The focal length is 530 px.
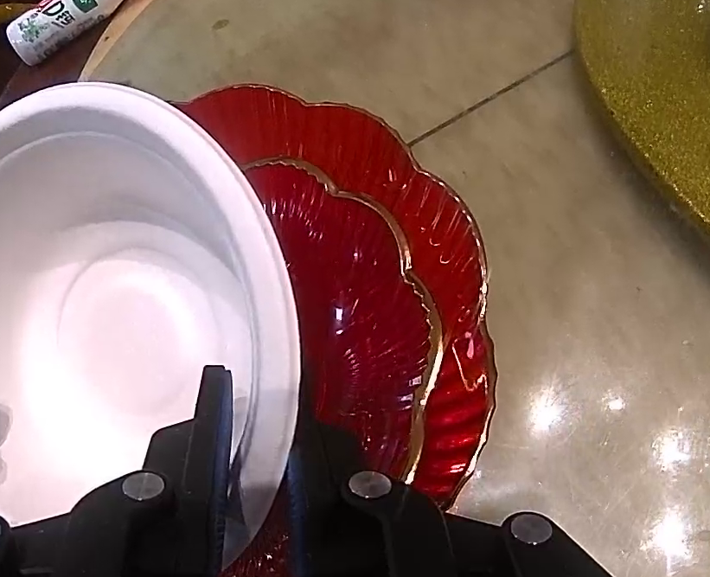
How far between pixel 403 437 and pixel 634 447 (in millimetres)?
106

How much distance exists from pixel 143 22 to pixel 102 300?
342mm

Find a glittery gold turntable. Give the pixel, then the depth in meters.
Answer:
(694,187), 0.198 meters

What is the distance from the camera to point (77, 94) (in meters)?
0.11

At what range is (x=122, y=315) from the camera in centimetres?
15.0

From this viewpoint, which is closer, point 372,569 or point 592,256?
point 372,569

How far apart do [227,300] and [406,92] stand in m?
0.19

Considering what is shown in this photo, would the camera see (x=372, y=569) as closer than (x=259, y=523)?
Yes

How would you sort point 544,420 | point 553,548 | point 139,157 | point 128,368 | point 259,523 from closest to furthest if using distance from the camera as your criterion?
point 553,548 < point 259,523 < point 139,157 < point 128,368 < point 544,420

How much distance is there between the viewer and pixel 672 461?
0.557ft

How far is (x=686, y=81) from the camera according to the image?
22.6 centimetres

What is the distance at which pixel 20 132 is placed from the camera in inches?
4.45

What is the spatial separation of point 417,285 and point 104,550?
0.11 meters

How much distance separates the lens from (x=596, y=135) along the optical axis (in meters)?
0.25

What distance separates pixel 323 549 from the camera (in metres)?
0.07

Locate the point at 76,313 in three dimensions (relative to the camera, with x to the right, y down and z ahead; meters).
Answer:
(-0.087, 0.009, 0.151)

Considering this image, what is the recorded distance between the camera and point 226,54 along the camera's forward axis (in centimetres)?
33.2

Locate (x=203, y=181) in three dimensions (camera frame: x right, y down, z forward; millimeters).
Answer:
(-29, -21, 98)
